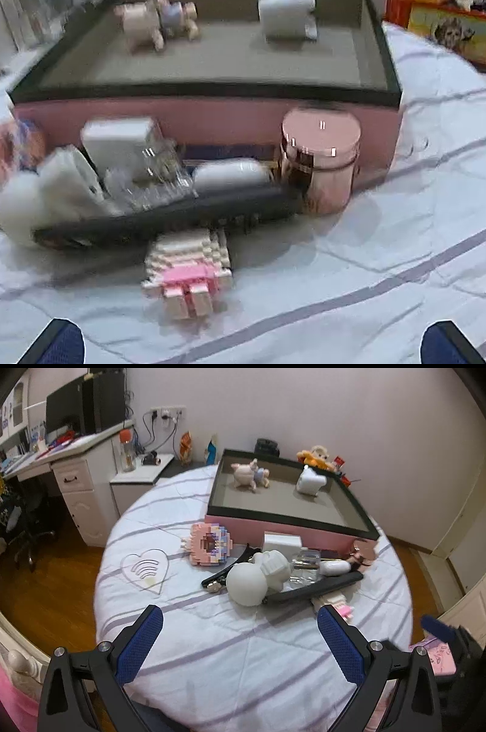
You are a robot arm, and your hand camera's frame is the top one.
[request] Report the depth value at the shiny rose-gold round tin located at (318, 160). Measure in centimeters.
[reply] 20.9cm
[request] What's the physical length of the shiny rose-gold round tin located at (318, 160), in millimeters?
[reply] 59mm
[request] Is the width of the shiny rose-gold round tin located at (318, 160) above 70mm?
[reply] No
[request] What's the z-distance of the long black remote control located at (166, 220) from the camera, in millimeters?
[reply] 205mm
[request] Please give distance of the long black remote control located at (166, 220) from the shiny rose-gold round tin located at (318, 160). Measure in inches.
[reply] 3.3in
